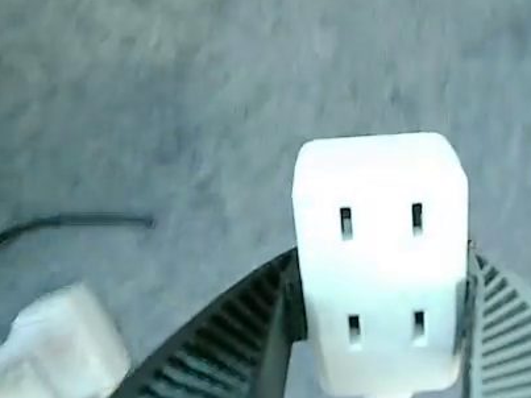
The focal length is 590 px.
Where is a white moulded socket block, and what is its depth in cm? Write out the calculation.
Location: (380, 255)
Opposite edges: (301, 269), (465, 269)
Apparent span = 465 - 301 = 164 px
True span ≈ 3.2 cm
Distance from the camera = focal length · true span / apparent span = 590 · 3.2 / 164 = 11.5 cm
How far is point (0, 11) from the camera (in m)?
0.242
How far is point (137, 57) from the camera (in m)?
0.239
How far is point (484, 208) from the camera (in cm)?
23.6
